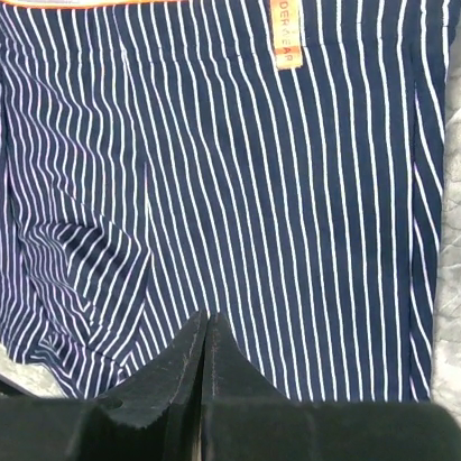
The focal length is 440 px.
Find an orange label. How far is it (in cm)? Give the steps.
Position in the image: (280, 39)
Opposite edges: (273, 35), (299, 33)
Span in pixels = sqrt((299 - 273)^2 + (35 - 33)^2) = 26 px
Actual span: about 1.0 cm
Depth = focal length * actual span / span in pixels = 440 * 1.0 / 26 = 16.9 cm
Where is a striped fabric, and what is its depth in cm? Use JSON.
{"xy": [117, 171], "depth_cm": 22.6}
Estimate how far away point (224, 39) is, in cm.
17.8
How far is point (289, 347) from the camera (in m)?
0.222
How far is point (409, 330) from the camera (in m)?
0.191
